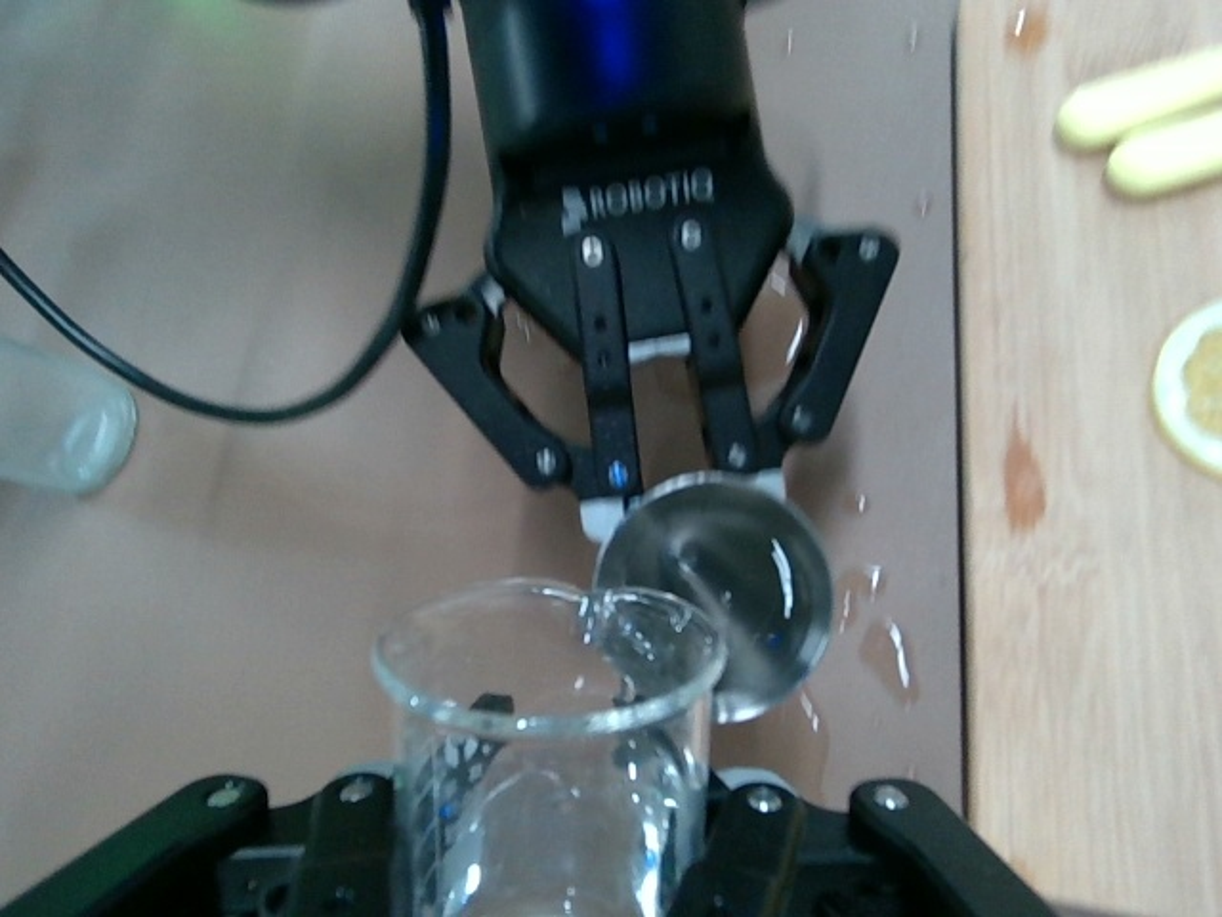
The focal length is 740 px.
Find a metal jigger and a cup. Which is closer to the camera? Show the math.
Metal jigger: pixel (711, 539), depth: about 15.5 cm
Cup: pixel (520, 831), depth: about 9.6 cm
Depths: 9.6 < 15.5
Closer to the camera: cup
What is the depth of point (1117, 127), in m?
0.253
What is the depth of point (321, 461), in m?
0.373
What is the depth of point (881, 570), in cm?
26.1
